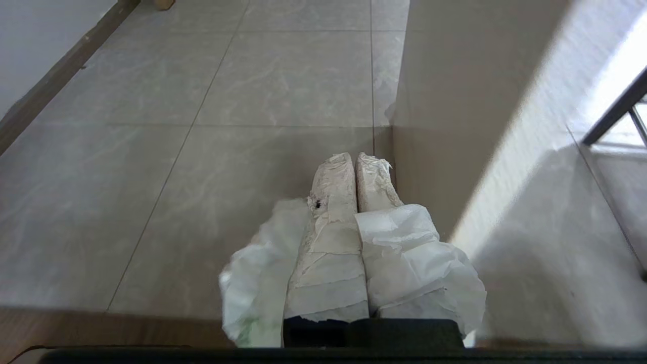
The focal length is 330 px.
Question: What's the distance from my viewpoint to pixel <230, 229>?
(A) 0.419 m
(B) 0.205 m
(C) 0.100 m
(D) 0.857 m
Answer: D

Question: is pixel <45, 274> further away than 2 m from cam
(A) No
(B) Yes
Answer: A

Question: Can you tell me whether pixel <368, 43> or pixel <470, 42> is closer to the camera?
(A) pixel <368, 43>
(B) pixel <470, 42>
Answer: B

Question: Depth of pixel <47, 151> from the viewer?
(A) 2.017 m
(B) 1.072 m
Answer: B

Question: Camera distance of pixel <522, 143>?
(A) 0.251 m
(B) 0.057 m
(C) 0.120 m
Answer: A

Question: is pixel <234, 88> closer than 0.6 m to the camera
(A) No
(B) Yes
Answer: A

